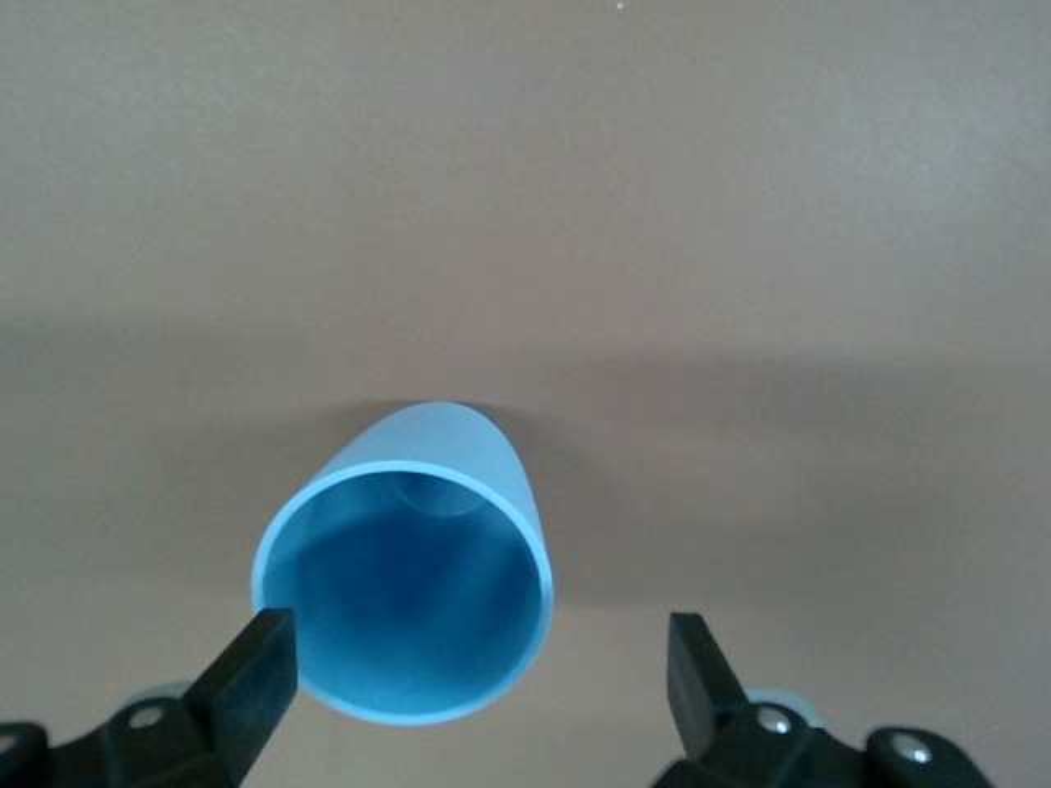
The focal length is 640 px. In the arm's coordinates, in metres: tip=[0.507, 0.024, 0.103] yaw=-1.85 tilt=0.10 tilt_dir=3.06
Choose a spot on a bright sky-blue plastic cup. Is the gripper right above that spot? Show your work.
Bright sky-blue plastic cup: at (406, 558)
Where the gripper would land: (496, 484)
Offset right in the picture ≈ -0.033 m
Offset up in the picture ≈ -0.018 m
Picture right, in the arm's axes = (cos(yaw), sin(yaw)) = (cos(-1.85), sin(-1.85)) = (-0.276, -0.961)
Picture up, in the arm's axes = (-sin(yaw), cos(yaw)) = (0.961, -0.276)
Move = offset right × picture right + offset up × picture up = -0.033 × (-0.276, -0.961) + (-0.018) × (0.961, -0.276) = (-0.008, 0.037) m
Goal = tip + move = (0.507, 0.024) + (-0.008, 0.037) = (0.499, 0.061) m
Length of the move = √((-0.008)² + 0.037²) = 0.038 m
Lined up (within 0.02 m)? 0.038 ≥ 0.02, so no
